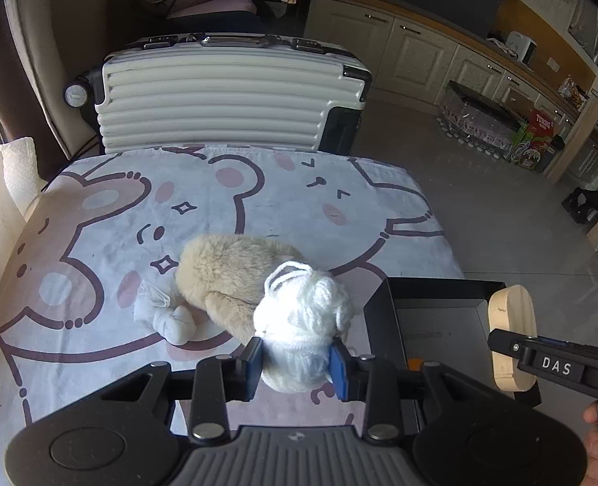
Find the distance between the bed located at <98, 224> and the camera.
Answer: 366 millimeters
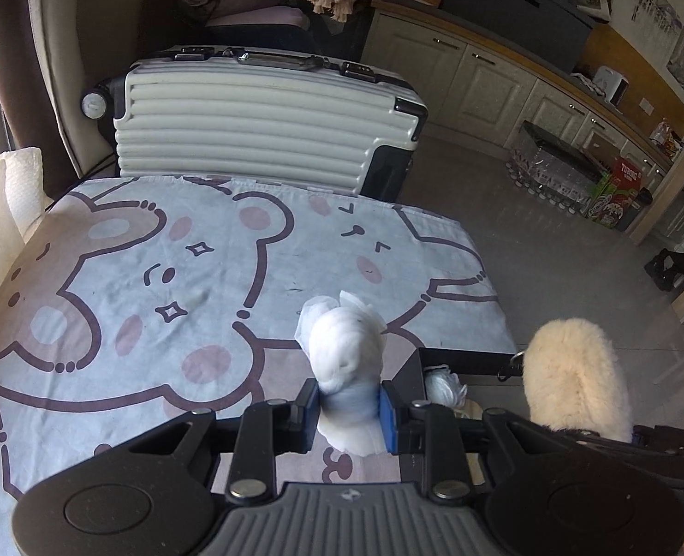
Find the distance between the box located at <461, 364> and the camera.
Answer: 329 millimeters
